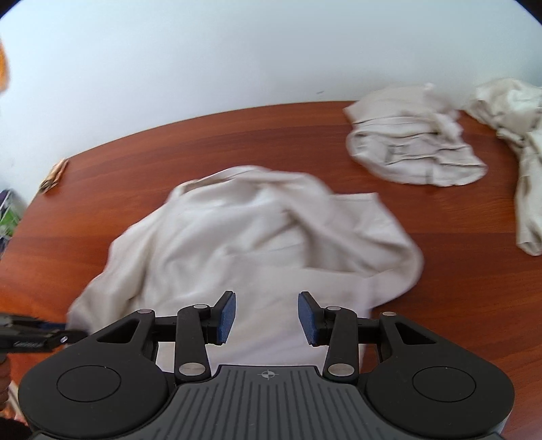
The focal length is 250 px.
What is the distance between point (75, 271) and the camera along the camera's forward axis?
1.175ft

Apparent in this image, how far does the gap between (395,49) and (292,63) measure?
210 millimetres

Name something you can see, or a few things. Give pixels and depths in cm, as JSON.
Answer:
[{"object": "bundled cream garment", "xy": [413, 149], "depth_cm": 29.9}]

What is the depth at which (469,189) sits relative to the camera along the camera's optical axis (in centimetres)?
28.3

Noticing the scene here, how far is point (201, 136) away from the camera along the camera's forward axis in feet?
1.597

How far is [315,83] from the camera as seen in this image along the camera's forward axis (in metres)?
0.445

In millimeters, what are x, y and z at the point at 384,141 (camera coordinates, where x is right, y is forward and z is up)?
(170, 322, 138)

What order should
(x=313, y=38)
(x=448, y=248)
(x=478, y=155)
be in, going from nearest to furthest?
(x=448, y=248) → (x=478, y=155) → (x=313, y=38)

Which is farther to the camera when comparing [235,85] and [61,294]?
[235,85]

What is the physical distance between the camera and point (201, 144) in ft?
1.541

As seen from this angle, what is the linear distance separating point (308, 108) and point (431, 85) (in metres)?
0.254

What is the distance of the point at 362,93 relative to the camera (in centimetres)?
44.1

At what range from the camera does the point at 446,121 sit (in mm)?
273

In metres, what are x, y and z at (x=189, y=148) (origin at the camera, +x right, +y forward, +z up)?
(-0.159, 0.472, 0.179)

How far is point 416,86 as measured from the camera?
12.47 inches

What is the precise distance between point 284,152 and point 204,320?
0.352 m

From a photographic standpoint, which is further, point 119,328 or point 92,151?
point 92,151

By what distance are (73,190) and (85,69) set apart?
334 millimetres
